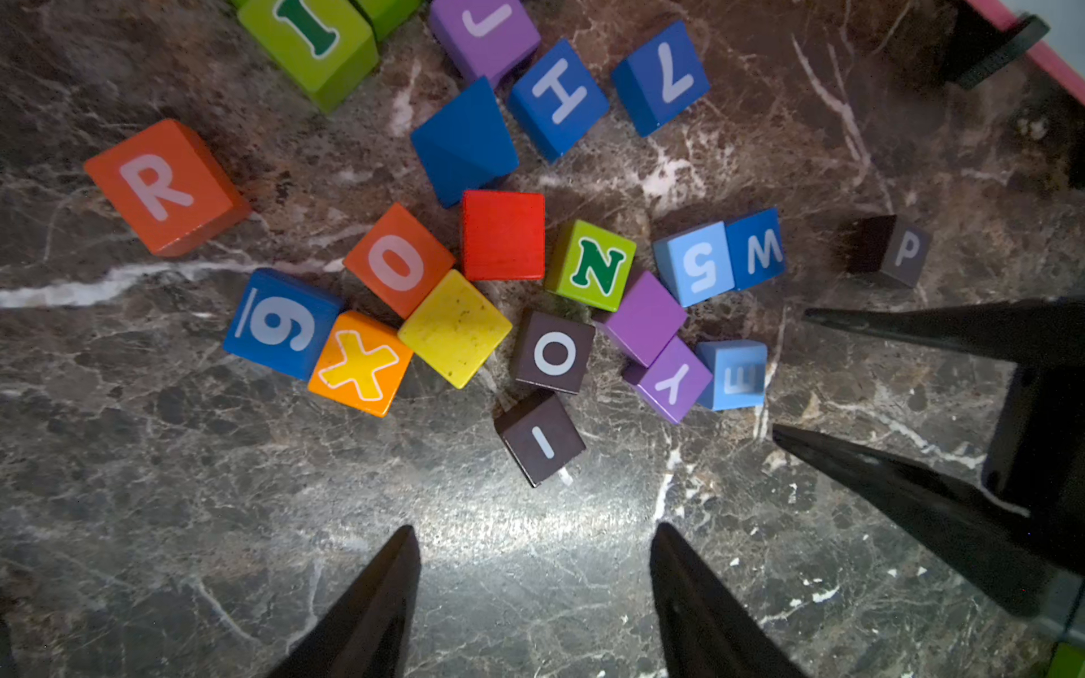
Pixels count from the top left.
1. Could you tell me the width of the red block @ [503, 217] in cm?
To grasp the red block @ [503, 217], the gripper must open about 2.9 cm.
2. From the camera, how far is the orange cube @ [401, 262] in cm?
Looking through the camera, the orange cube @ [401, 262] is about 14.1 cm away.
